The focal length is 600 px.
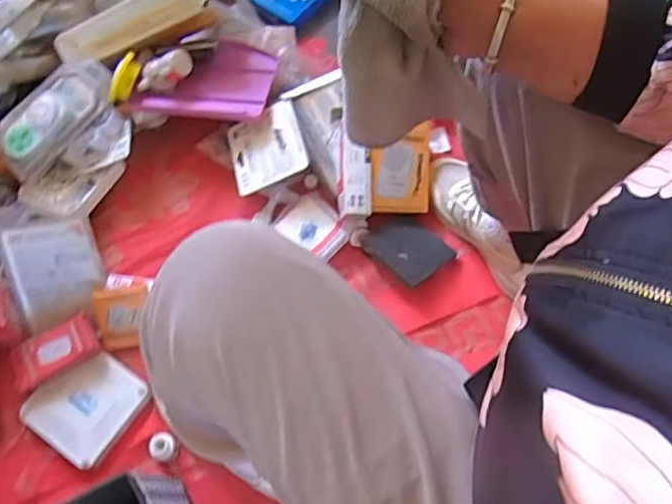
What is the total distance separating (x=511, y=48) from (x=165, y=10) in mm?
657

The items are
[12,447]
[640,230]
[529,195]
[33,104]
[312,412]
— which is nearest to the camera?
[640,230]

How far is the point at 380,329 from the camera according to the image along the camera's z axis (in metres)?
0.374

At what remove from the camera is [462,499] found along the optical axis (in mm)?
333

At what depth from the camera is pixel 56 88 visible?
87.9 cm

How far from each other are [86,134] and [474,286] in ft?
1.971

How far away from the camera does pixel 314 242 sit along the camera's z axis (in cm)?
85.4

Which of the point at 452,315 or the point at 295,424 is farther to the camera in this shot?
the point at 452,315

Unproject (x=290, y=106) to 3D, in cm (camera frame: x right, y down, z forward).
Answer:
(-6.6, -21.2, 87.2)

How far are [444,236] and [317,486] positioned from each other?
0.616m

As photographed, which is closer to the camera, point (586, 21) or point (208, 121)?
point (586, 21)

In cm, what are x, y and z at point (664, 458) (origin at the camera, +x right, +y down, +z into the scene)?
(10.7, 6.8, 20.2)

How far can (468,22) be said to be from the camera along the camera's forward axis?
1.264 feet

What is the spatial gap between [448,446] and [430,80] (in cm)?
24.7

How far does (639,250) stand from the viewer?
0.835 ft

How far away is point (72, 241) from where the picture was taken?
783 mm

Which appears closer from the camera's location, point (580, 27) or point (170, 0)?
point (580, 27)

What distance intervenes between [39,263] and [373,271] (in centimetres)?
45.3

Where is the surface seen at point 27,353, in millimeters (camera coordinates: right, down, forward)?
(-406, 134, 770)

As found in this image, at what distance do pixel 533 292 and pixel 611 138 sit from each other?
180 mm

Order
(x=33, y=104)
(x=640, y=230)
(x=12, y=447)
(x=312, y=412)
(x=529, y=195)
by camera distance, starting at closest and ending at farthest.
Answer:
(x=640, y=230), (x=312, y=412), (x=529, y=195), (x=12, y=447), (x=33, y=104)

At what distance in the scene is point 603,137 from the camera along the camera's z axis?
1.386ft

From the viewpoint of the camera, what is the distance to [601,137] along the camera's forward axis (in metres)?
0.423
